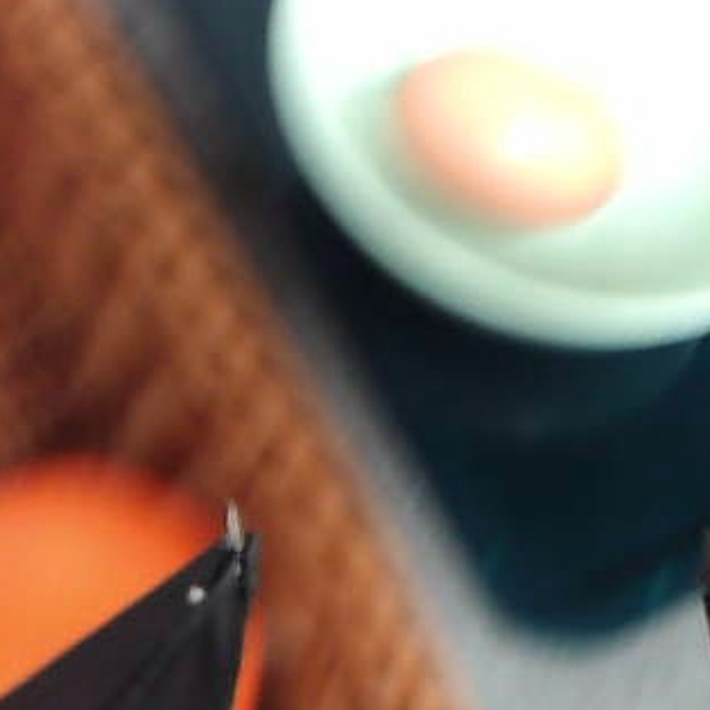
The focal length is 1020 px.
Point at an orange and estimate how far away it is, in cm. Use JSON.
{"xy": [12, 566], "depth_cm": 17.3}
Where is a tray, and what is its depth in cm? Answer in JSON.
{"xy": [579, 469], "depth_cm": 26.3}
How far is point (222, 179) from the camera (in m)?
0.271
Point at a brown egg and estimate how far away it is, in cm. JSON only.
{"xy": [518, 145], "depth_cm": 25.4}
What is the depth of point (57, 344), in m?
0.244
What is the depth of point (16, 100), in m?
0.225
